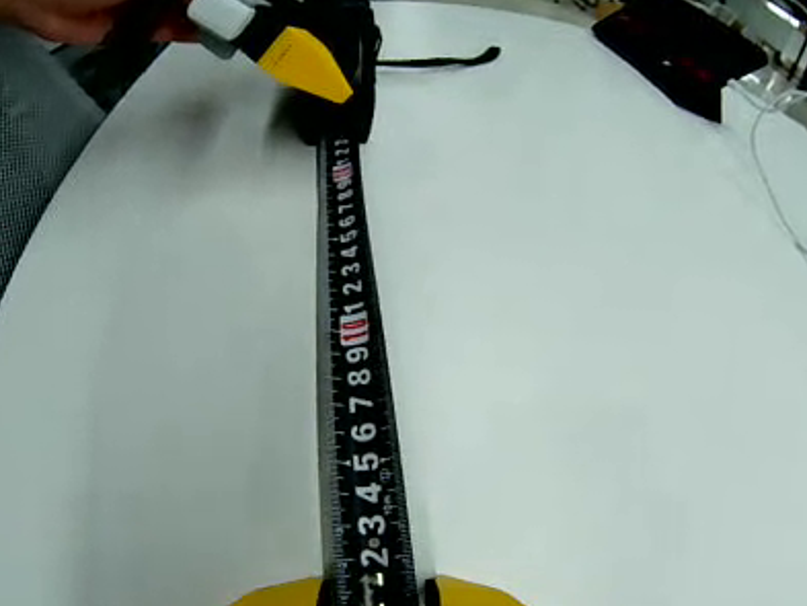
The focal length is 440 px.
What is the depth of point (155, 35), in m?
0.189
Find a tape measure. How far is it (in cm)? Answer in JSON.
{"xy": [370, 557], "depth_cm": 11.7}
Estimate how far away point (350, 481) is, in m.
0.135
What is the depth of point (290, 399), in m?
0.159
